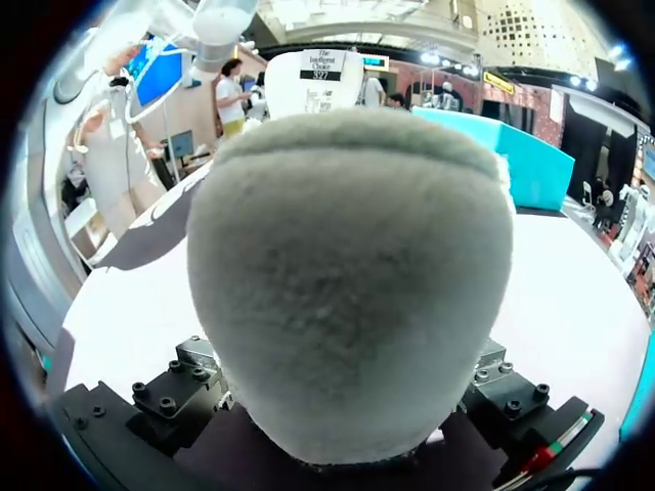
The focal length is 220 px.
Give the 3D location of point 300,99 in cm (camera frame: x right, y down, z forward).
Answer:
(-3.1, -11.2, 12.9)

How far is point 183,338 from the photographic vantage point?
0.118m

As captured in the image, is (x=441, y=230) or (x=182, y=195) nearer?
(x=441, y=230)

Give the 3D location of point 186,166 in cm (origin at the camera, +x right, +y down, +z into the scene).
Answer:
(-195.4, -107.7, 204.7)

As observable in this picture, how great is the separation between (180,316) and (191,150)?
278.9cm

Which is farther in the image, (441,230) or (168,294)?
(168,294)

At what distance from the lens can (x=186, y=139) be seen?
1.825 metres

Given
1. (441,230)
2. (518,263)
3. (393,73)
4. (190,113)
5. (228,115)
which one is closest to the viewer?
(441,230)

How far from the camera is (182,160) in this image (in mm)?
2004

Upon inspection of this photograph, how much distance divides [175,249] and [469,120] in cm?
48.8

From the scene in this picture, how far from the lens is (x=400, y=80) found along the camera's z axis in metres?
3.916

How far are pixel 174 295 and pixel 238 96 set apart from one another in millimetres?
2659

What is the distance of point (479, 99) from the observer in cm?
338.6

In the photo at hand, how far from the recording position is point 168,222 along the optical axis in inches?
10.19

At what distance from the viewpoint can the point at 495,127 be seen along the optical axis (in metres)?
0.221

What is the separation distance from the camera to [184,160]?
6.894 ft

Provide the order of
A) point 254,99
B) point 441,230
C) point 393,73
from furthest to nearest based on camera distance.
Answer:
point 393,73, point 254,99, point 441,230

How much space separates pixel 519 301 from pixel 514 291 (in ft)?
0.042

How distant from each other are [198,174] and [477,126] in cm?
65.8

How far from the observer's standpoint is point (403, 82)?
393.3 centimetres

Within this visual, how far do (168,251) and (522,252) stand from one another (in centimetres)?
43.3

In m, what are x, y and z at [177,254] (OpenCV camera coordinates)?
(-0.189, 0.003, 0.196)

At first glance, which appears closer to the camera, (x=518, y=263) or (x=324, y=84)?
(x=324, y=84)
